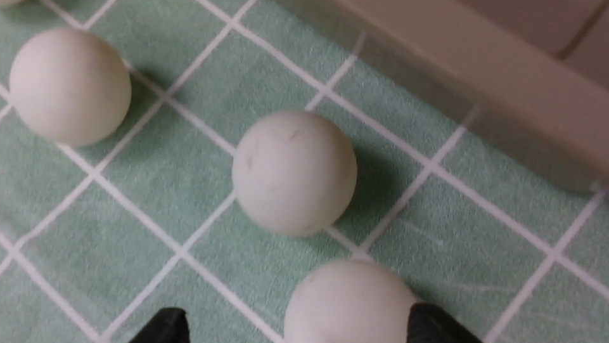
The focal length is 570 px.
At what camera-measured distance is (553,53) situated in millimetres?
217

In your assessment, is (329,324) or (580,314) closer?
(329,324)

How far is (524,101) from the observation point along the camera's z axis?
0.120 meters

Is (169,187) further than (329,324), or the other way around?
(169,187)

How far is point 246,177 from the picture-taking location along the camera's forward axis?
174 mm

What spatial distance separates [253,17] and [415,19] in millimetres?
117

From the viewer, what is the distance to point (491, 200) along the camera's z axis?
0.202 meters

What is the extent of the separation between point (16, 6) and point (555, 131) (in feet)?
0.736

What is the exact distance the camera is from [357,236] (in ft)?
0.657

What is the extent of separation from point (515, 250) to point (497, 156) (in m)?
0.034

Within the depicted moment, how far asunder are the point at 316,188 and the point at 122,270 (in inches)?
3.19

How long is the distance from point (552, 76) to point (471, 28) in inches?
0.76

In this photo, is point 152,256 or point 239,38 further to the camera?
point 239,38

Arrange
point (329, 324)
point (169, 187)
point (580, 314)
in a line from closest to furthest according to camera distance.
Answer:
point (329, 324)
point (580, 314)
point (169, 187)

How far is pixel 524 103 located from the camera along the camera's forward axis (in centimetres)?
12.0

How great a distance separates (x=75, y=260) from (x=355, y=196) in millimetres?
104

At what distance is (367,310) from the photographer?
0.155m

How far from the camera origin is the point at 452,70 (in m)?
0.125

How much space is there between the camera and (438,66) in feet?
0.414

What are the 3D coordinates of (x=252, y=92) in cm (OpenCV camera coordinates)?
(-2.0, -3.1, 22.3)

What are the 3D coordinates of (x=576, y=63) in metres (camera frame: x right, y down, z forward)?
(0.098, -0.038, 0.215)

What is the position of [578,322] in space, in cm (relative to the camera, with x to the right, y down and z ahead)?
(8.7, 4.8, 18.6)

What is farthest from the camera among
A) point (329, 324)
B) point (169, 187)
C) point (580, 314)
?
point (169, 187)
